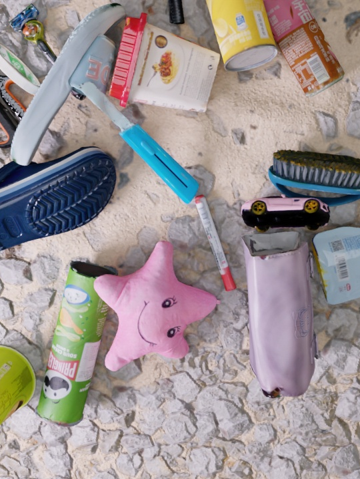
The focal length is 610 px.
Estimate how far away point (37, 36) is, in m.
0.823
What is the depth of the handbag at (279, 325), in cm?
82.8
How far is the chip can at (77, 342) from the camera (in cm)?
88.8
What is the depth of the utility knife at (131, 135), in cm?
80.4
